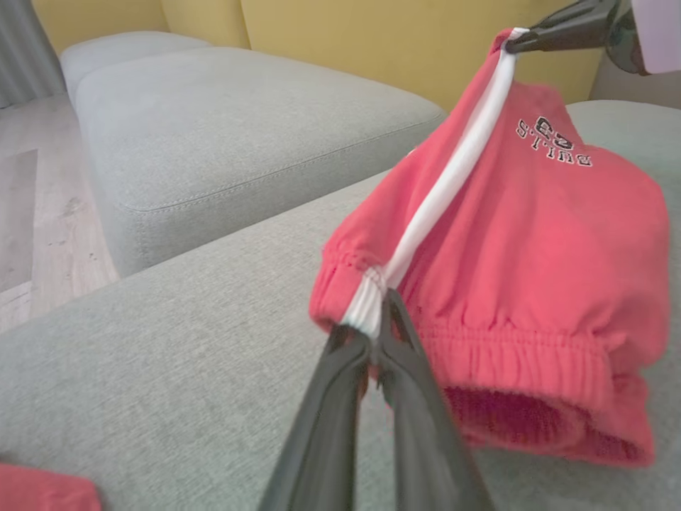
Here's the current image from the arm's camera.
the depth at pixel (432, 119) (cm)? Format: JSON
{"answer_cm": 58.1}
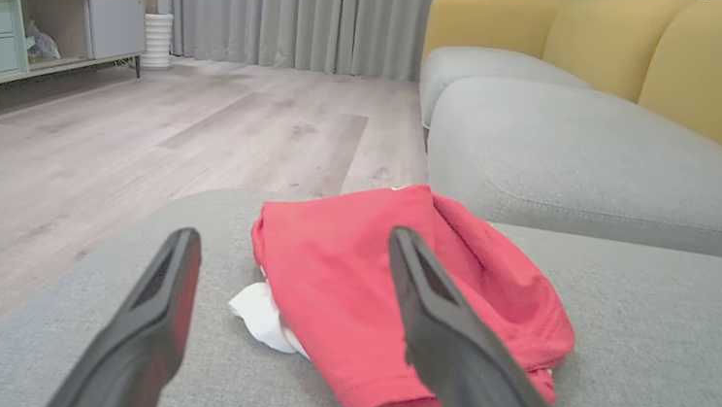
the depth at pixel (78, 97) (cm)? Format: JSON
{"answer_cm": 217.8}
